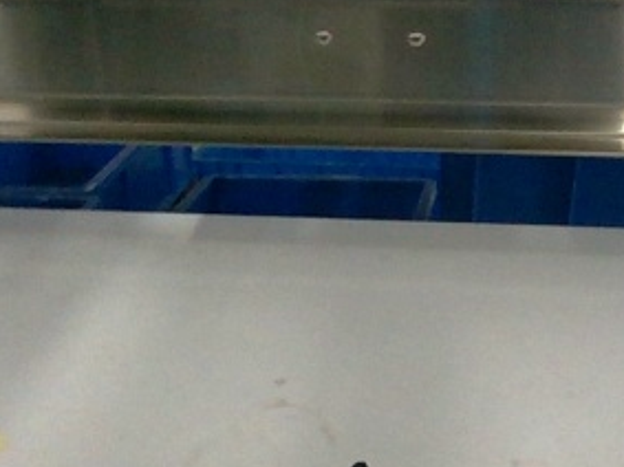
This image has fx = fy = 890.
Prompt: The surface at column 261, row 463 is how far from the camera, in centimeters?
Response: 46.4 cm

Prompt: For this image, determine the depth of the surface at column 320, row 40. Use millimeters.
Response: 539 mm

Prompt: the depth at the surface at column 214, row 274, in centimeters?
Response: 61.3 cm

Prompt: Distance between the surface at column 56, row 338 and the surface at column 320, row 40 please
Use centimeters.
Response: 24.7 cm

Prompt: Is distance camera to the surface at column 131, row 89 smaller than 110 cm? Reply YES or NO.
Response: YES

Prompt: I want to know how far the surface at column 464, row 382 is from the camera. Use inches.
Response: 19.5 in

